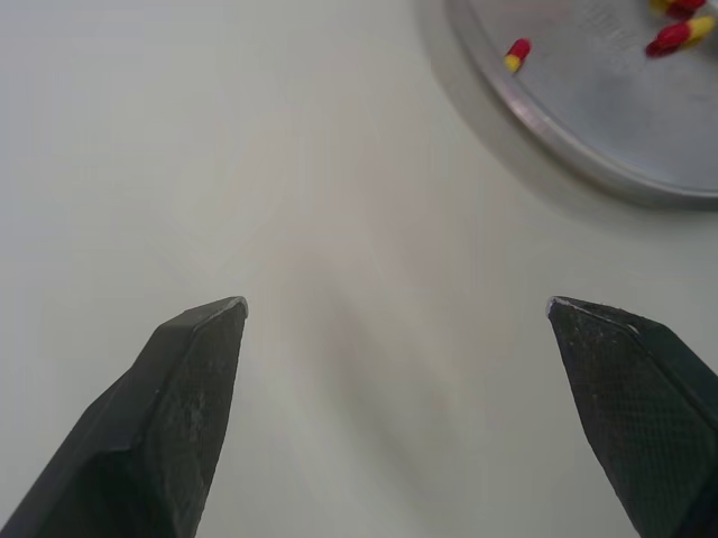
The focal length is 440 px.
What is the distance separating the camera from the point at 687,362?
0.066 meters

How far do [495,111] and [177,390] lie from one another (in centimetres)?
16.2

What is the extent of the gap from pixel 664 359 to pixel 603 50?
0.551 ft

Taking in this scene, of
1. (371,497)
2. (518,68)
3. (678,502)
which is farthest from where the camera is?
(518,68)

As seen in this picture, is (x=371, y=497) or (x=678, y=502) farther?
(x=371, y=497)

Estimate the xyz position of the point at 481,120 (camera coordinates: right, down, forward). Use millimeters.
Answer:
(48, -60, 179)

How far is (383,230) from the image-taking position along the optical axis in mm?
172

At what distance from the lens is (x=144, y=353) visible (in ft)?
0.225

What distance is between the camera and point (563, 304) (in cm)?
9.6

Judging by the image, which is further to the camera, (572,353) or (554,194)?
(554,194)

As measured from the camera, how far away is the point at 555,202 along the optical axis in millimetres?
169

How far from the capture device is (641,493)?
0.070m

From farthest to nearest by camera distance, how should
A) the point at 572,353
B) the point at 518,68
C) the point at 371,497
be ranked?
the point at 518,68
the point at 371,497
the point at 572,353

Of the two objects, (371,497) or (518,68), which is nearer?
(371,497)

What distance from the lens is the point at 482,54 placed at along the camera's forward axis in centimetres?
18.1

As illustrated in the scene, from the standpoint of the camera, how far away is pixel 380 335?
6.50 inches

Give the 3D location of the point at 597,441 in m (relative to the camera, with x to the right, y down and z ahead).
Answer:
(0.044, 0.033, 0.082)

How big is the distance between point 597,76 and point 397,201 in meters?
0.100

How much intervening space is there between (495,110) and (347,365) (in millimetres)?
118

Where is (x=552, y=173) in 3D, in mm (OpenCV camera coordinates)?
(73, -37, 171)

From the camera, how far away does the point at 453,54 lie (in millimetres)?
187

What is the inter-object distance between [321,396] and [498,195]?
0.334ft

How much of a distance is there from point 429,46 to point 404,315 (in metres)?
0.116
